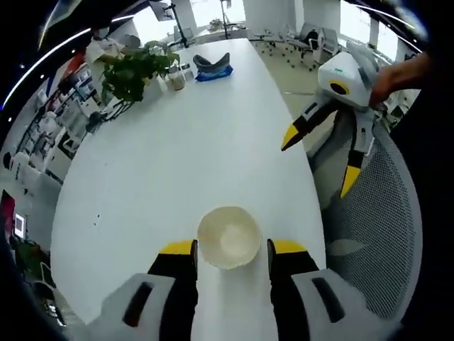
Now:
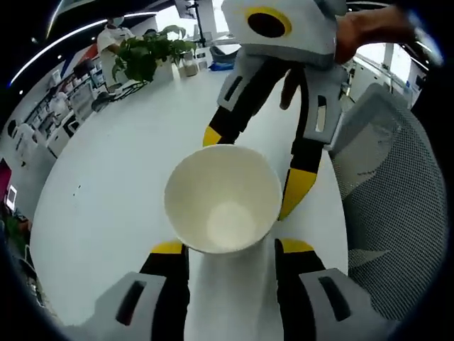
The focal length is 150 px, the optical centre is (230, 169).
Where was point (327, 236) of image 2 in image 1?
[307, 232]
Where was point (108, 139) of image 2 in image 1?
[115, 166]
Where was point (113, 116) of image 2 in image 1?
[111, 139]
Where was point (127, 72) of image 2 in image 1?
[116, 93]
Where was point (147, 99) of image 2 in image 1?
[141, 119]
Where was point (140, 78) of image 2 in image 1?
[130, 97]
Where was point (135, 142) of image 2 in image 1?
[144, 169]
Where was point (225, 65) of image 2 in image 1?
[211, 75]
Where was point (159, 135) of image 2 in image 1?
[165, 161]
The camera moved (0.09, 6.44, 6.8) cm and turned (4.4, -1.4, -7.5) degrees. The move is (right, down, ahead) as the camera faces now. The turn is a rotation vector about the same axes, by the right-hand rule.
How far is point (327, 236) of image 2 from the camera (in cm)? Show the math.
Match in image 1: (307, 232)
Lens distortion: too large to triangulate
Depth: about 16.0 cm
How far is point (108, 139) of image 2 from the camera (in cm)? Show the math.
Match in image 1: (115, 166)
Lens distortion: too large to triangulate
Depth: about 35.5 cm
